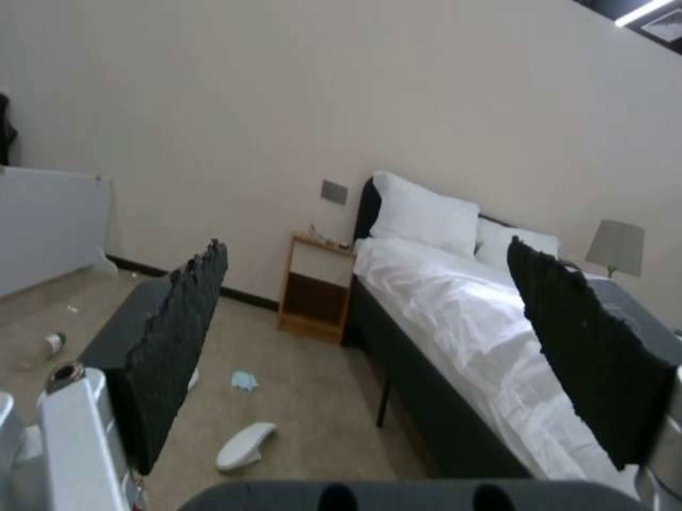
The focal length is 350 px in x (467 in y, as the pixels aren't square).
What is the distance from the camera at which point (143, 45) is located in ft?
6.75

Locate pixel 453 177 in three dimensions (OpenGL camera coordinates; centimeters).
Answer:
(80.1, 42.1, -248.9)

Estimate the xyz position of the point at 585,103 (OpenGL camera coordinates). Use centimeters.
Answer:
(180.3, 84.2, -255.5)

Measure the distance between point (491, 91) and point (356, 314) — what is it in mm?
1517

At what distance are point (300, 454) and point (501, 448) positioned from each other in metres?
0.64

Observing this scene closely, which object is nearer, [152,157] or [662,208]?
[152,157]

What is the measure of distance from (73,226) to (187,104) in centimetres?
81.9

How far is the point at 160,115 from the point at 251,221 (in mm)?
727

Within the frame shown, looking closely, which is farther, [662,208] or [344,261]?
[662,208]

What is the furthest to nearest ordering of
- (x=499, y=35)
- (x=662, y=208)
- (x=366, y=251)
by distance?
(x=662, y=208) → (x=499, y=35) → (x=366, y=251)

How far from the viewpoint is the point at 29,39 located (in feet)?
6.42

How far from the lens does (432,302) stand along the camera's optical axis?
1.07m

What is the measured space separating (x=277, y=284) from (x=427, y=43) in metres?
1.58

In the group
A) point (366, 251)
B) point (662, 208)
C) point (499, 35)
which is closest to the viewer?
point (366, 251)

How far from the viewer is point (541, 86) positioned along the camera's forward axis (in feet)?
8.12

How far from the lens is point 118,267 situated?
84.41 inches

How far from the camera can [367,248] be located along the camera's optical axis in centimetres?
193.6

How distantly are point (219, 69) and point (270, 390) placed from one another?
155.8 cm

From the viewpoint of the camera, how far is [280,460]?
1.07 meters

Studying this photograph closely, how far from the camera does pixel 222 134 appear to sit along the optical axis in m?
2.20

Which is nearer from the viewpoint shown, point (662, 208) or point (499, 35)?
point (499, 35)

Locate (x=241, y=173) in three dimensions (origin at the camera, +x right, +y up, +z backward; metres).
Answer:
(-0.655, 0.398, -2.245)

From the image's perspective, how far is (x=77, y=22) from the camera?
1984 millimetres
